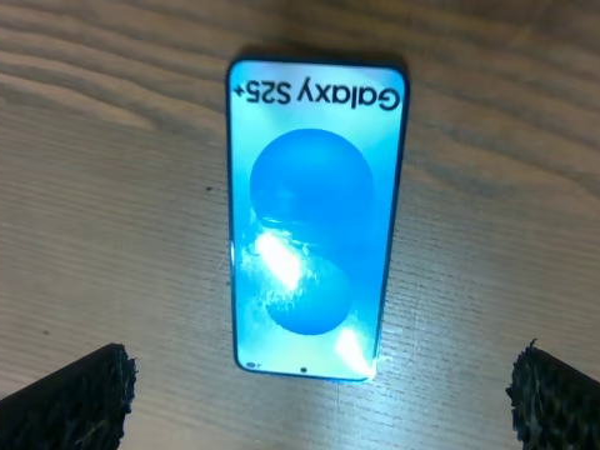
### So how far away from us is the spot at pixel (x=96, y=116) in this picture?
0.195 metres.

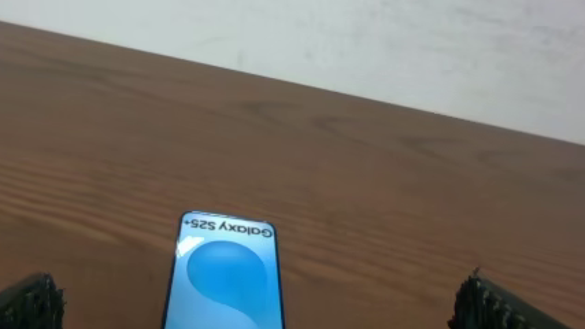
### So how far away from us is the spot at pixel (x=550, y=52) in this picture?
0.592 metres.

